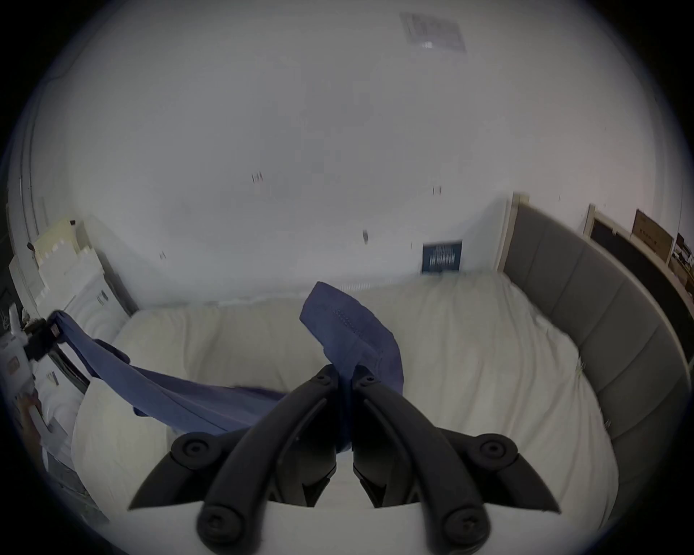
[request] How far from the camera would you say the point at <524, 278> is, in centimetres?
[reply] 54.9
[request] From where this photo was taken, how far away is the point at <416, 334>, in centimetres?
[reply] 54.5
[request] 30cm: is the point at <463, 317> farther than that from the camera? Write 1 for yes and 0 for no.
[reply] 1
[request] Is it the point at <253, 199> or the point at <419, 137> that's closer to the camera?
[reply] point at <419, 137>
